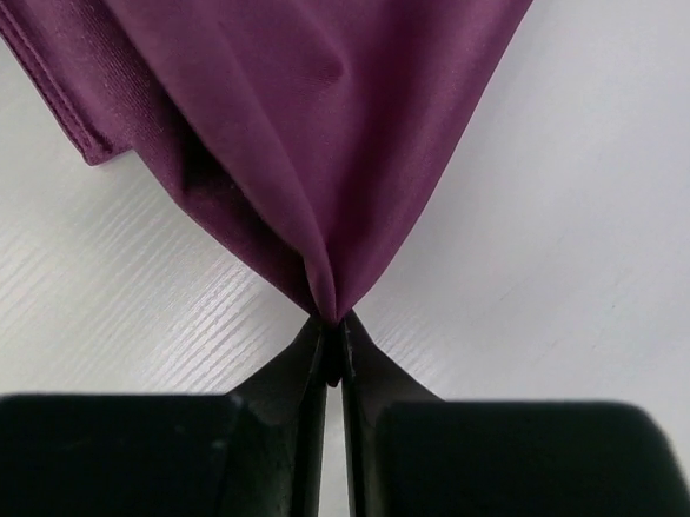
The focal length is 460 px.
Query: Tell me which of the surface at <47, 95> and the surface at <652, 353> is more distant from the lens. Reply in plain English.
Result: The surface at <652, 353> sits farther back.
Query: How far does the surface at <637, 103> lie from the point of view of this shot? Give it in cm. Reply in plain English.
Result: About 19.1 centimeters.
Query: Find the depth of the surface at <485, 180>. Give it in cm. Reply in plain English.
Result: It's roughly 18.4 centimeters from the lens.
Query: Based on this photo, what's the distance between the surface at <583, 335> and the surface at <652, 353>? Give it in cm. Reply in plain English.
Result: approx 3.2 centimeters
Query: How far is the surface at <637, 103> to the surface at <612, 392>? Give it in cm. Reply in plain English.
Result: Looks like 12.0 centimeters.
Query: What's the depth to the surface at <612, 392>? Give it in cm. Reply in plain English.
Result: About 18.9 centimeters.
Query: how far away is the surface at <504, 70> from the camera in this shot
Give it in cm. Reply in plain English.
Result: About 18.5 centimeters from the camera.
